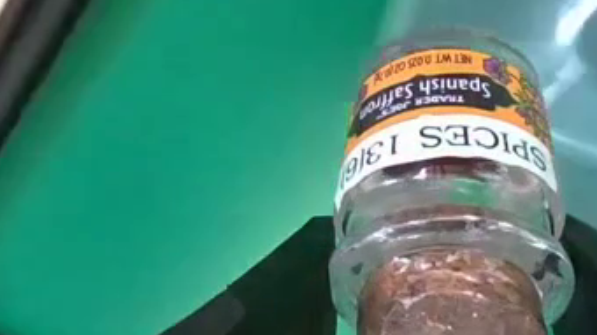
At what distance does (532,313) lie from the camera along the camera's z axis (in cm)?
7.7

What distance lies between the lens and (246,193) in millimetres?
268

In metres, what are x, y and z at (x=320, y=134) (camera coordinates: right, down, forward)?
(0.010, -0.015, 0.249)

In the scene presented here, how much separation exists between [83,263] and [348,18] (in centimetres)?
18.1

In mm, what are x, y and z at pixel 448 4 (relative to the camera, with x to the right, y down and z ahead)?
(57, -62, 207)

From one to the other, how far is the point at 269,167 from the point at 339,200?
0.163m

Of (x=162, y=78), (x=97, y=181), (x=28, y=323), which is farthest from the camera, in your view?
(x=28, y=323)

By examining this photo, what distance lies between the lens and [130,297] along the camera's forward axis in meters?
0.306

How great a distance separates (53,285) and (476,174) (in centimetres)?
27.8

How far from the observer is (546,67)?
0.213 meters

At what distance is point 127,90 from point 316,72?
0.083 m

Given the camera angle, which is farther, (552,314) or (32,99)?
(32,99)

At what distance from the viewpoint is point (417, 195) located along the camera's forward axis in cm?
8.4

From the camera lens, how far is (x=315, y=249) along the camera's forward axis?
91mm

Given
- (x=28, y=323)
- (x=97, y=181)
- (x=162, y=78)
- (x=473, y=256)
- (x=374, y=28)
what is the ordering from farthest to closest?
1. (x=28, y=323)
2. (x=97, y=181)
3. (x=162, y=78)
4. (x=374, y=28)
5. (x=473, y=256)

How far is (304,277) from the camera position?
81 millimetres

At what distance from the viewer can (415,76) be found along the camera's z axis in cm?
9.9

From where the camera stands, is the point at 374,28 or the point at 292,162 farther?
the point at 292,162

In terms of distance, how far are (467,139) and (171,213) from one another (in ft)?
0.696

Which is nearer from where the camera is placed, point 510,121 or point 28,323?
point 510,121

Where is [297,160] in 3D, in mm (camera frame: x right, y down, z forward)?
(1, -3, 256)

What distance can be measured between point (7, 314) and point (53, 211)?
0.073m

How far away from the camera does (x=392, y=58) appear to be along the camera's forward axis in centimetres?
10.6
